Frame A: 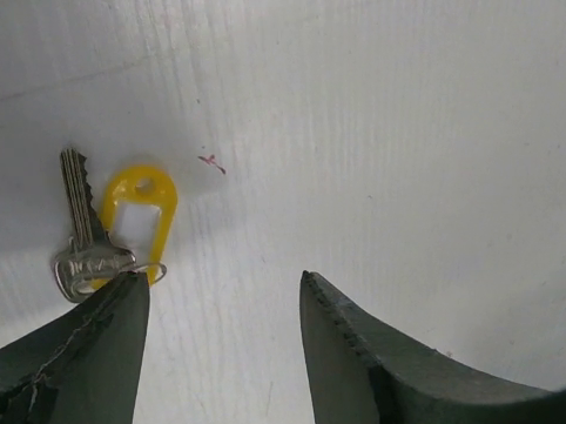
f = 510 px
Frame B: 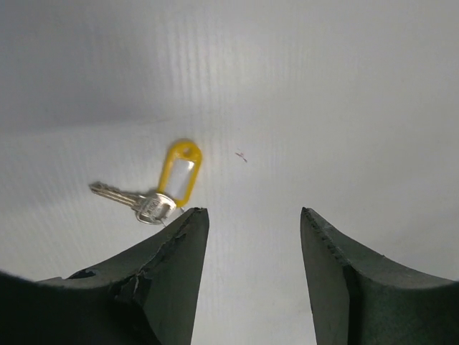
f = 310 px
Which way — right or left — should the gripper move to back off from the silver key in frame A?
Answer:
Right.
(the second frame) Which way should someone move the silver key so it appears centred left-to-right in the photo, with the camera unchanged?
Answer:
Right.
